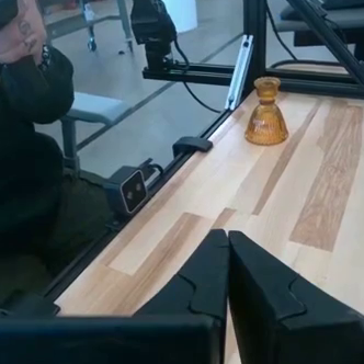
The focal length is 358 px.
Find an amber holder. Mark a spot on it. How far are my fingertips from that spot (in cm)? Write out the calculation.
Where the fingertips would meet: pixel (227, 244), depth ≈ 10.9 cm
Amber holder: pixel (265, 112), depth ≈ 55.2 cm
Ahead = object depth − fingertip depth = 55.2 − 10.9 = 44.3 cm
Right of the fingertips ≈ 10.2 cm
Down from the fingertips ≈ -12.9 cm
Straight-line distance = √(ahead² + right² + down²) = √(44.3² + 10.2² + (-12.9)²) = 47.3 cm
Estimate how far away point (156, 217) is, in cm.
44.0
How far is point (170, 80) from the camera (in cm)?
84.1
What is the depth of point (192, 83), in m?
0.866
